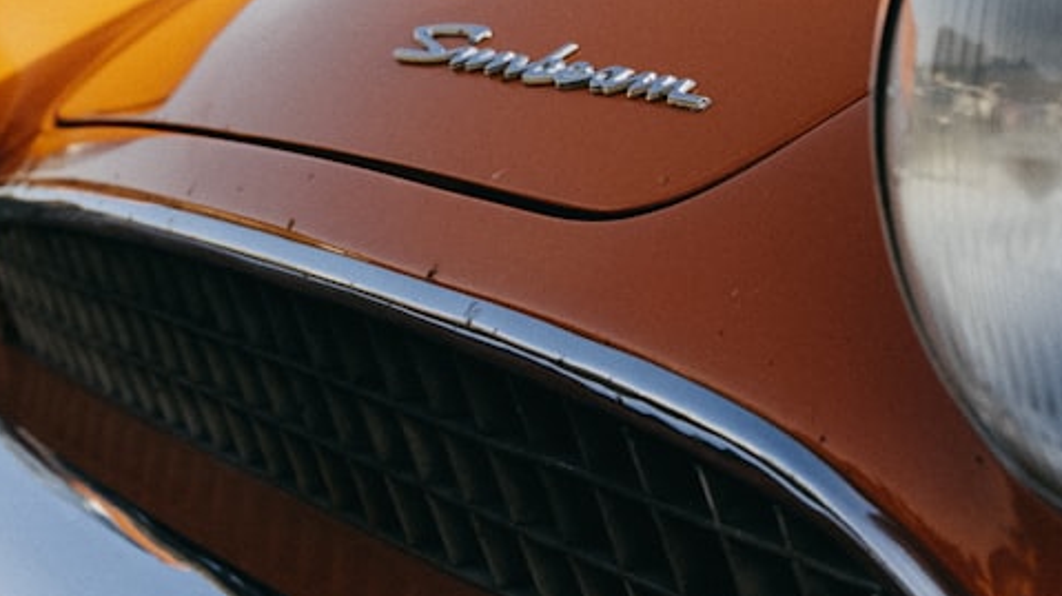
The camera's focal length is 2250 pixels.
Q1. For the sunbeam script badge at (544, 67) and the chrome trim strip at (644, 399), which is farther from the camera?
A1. The sunbeam script badge

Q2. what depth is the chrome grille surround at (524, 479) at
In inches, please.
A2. 36.6 in

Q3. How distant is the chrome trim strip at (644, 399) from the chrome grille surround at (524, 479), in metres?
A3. 0.127 m

